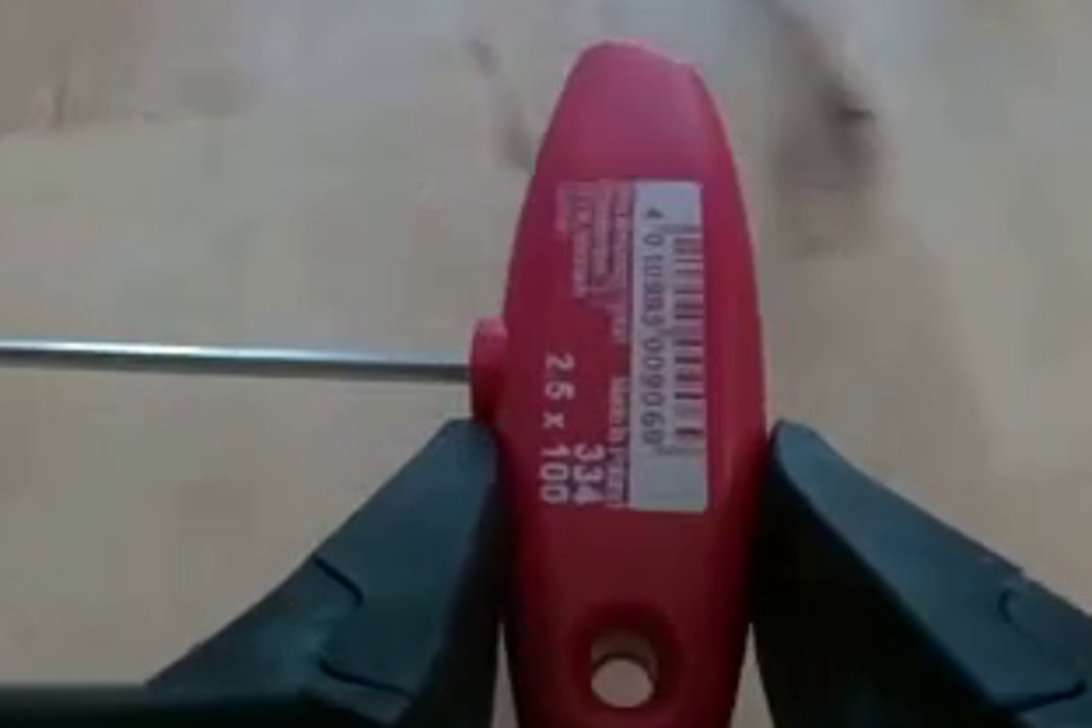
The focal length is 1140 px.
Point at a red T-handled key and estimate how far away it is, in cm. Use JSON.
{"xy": [624, 432], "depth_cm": 9.8}
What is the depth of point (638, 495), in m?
0.10
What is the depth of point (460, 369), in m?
0.14
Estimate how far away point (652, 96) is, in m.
0.12
